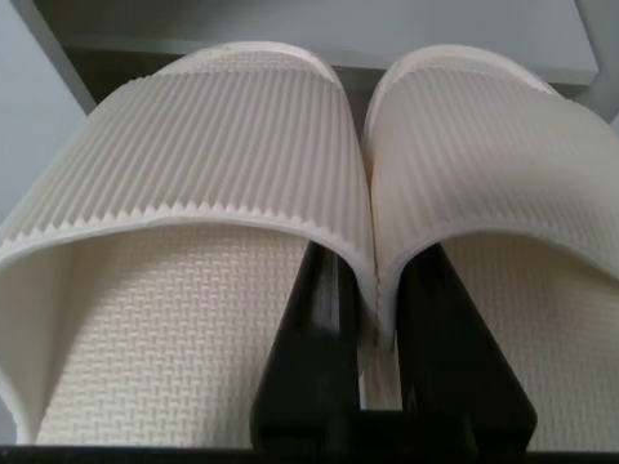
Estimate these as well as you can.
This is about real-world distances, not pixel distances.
(1) For the log: distance between point column 41, row 87 and point column 25, row 308?
Solution: about 5.4 inches
(2) Say the depth of point column 41, row 87.
Solution: about 8.3 inches
(3) Under 8 inches from the camera, point column 25, row 308? Yes or no?
Solution: yes
